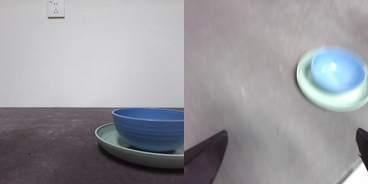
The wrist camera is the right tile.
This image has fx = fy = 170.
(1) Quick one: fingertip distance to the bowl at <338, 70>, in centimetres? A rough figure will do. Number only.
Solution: 39
